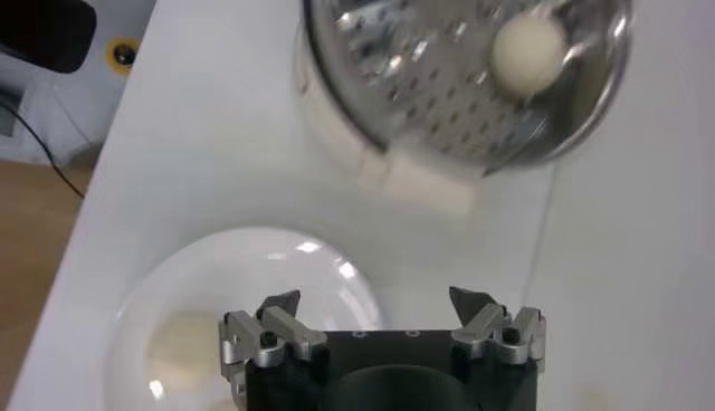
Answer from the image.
nearer to lens (the plate at pixel (240, 296) / pixel (76, 44)) = plate at pixel (240, 296)
measured depth of the steamer at pixel (448, 77) (inches) = 14
deeper object, pixel (409, 19) vs pixel (385, 219) = pixel (385, 219)
pixel (354, 255)/pixel (53, 76) closer to camera = pixel (354, 255)
pixel (575, 131) distance from viewpoint (inches) = 13
Euclidean distance pixel (575, 131) to the steamer at pixel (448, 77) (inches) = 5
